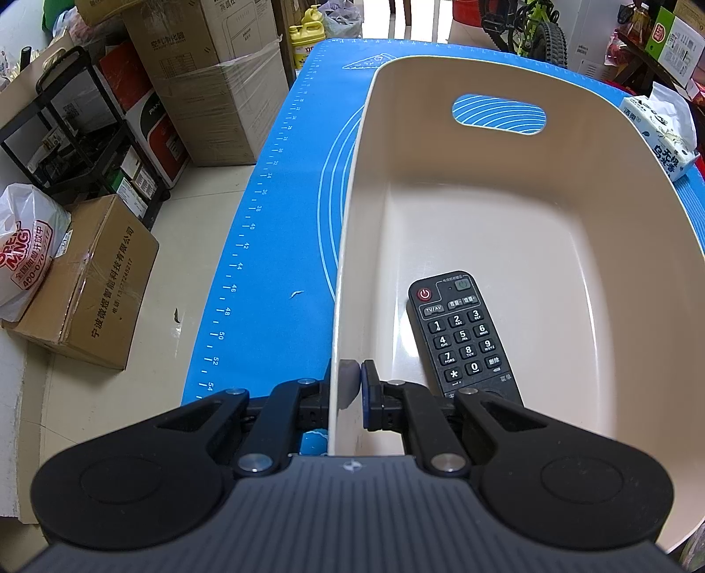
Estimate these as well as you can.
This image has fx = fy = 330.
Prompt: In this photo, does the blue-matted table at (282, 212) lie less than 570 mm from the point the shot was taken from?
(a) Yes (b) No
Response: a

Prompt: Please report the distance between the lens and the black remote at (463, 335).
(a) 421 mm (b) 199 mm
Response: b

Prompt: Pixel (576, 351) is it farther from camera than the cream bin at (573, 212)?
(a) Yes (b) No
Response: b

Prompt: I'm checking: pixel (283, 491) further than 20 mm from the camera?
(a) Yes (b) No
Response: a

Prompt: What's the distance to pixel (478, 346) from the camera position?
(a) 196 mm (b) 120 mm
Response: a

